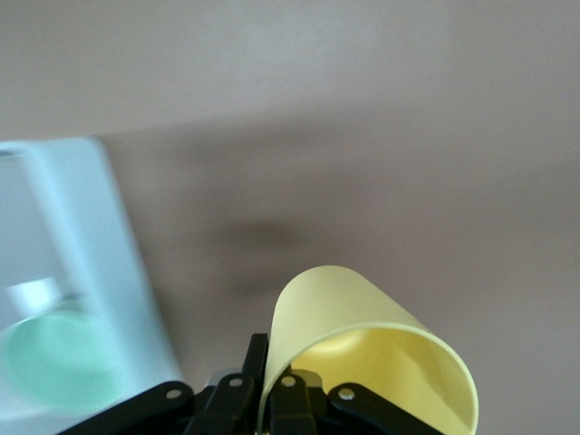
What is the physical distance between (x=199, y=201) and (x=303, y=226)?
10.1 cm

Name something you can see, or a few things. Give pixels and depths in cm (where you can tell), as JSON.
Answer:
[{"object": "cup", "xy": [362, 345], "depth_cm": 19.8}, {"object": "clear bin", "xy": [91, 226]}]

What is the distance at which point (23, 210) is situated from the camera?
32.0 cm

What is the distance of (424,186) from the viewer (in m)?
0.337

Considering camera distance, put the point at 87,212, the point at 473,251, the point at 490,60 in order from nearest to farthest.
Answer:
the point at 87,212 < the point at 490,60 < the point at 473,251

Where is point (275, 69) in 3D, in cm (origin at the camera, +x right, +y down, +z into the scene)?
(-1.4, -12.7, 29.2)

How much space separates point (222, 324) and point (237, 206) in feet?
0.450

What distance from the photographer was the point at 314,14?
0.279 metres

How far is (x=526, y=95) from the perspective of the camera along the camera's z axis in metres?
0.312

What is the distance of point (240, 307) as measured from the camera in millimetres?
373

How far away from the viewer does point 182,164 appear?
315 mm

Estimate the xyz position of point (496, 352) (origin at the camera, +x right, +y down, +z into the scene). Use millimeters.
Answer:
(244, 157, 418)

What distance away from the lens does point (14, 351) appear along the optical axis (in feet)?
1.184

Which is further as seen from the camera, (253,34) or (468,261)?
(468,261)

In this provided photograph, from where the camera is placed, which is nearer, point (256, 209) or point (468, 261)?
point (256, 209)

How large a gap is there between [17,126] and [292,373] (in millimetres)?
318

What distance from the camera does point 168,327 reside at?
0.377 metres
